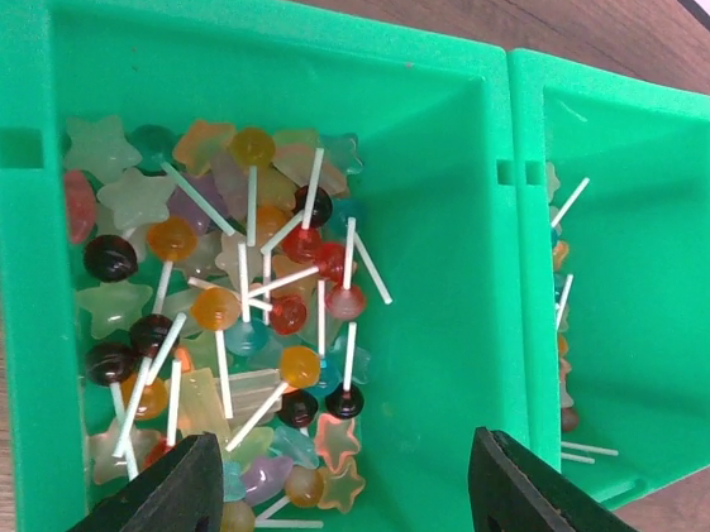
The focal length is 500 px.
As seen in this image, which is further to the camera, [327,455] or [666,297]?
[666,297]

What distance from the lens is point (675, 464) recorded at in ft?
0.69

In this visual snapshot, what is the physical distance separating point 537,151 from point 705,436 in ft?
0.49

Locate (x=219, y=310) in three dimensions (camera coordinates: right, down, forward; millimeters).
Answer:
(-43, 14, 155)

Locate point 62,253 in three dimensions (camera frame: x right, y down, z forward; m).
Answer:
(-0.050, -0.002, 0.083)

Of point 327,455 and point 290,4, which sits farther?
point 327,455

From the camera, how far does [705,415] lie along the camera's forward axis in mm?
201

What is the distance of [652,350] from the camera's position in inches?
8.55

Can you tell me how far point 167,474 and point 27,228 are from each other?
0.153 ft

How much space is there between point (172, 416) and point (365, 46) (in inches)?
4.60

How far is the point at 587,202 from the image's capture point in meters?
0.24

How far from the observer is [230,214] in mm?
159

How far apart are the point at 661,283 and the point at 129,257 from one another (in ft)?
0.69

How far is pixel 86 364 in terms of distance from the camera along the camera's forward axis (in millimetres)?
140

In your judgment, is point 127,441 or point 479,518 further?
point 127,441

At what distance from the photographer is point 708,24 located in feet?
1.21

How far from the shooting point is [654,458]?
0.22 m

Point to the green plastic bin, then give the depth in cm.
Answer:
(441, 163), 14.9 cm
